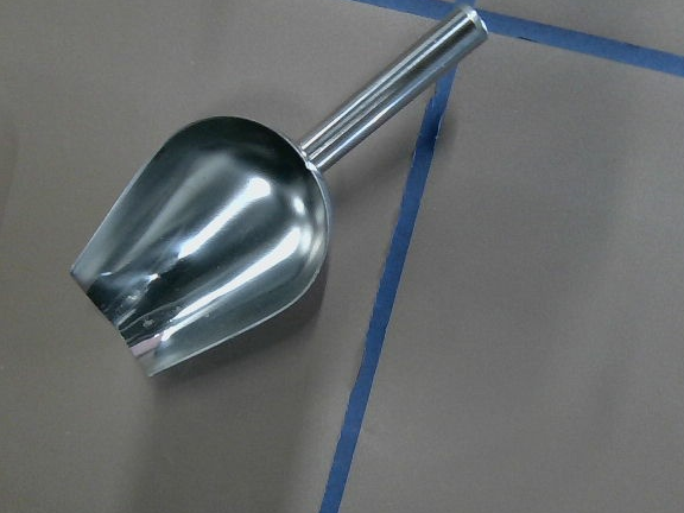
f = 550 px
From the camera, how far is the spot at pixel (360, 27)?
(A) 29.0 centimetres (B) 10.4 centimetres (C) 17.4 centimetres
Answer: (A) 29.0 centimetres
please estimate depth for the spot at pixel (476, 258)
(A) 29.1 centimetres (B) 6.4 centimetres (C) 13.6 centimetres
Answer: (A) 29.1 centimetres
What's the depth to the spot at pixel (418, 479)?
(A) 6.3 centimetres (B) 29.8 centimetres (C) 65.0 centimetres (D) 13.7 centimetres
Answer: (B) 29.8 centimetres
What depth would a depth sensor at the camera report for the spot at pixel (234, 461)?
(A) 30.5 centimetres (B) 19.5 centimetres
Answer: (A) 30.5 centimetres
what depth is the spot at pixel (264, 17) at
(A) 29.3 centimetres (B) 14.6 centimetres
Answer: (A) 29.3 centimetres
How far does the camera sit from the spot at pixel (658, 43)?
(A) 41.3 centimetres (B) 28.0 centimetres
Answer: (B) 28.0 centimetres
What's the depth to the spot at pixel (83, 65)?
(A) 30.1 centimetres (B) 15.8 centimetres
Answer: (A) 30.1 centimetres
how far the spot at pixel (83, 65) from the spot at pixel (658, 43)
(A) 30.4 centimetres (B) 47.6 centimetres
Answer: (A) 30.4 centimetres
